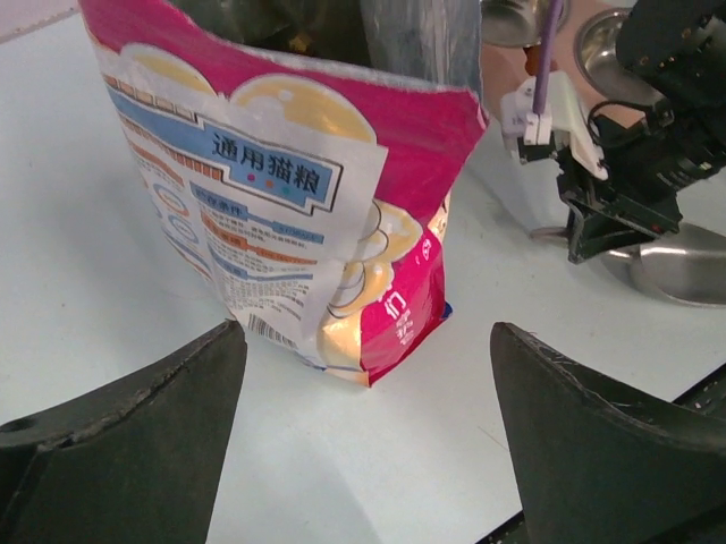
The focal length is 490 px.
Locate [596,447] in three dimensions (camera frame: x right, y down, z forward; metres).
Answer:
(0.038, 0.029, 0.079)

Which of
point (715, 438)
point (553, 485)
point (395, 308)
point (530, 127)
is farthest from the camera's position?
point (395, 308)

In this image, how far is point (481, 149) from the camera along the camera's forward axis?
1.685 ft

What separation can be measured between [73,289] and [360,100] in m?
0.407

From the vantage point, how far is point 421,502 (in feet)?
1.313

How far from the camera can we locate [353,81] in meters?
0.166

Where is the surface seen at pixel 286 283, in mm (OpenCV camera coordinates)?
(-45, 7, 289)

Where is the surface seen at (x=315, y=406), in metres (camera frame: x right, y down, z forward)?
(-0.041, 0.117, 0.426)

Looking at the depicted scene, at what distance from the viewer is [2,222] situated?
0.487m

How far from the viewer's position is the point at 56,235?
19.01 inches

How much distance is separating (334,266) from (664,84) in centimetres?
21.1

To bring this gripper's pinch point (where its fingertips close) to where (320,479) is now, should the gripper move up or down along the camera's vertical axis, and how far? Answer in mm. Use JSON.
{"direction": "down", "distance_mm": 156}

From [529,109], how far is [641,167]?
0.090 m

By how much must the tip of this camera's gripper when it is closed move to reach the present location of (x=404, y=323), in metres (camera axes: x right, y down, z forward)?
(0.031, 0.020, 0.207)

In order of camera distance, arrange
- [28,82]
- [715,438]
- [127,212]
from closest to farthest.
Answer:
[715,438]
[127,212]
[28,82]

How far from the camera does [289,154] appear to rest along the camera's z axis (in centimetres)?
20.5

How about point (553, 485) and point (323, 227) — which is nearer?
point (553, 485)

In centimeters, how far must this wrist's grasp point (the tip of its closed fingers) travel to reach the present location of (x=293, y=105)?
9.2

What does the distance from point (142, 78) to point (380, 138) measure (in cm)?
10.1

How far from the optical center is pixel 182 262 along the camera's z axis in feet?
1.552

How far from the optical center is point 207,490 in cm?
11.7

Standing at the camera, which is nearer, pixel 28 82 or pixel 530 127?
pixel 530 127

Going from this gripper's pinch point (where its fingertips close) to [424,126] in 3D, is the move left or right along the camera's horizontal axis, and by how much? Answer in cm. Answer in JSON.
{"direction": "right", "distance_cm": 2.3}

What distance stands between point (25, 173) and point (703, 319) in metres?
0.689

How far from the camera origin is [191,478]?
10.7cm

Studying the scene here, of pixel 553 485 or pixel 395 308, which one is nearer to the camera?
pixel 553 485

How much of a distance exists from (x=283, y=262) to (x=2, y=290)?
0.358m
